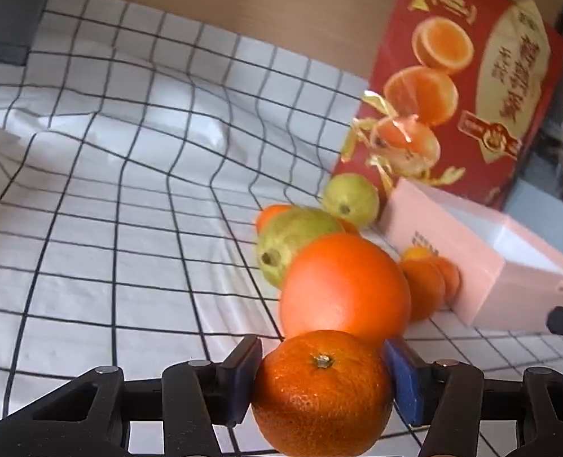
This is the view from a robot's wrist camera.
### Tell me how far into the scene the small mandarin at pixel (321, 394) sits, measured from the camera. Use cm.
11.2

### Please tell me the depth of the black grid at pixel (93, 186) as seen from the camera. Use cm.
34.5

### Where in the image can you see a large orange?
(344, 284)

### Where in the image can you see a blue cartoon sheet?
not in the image

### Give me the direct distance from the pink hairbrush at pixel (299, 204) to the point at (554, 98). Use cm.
not in the image

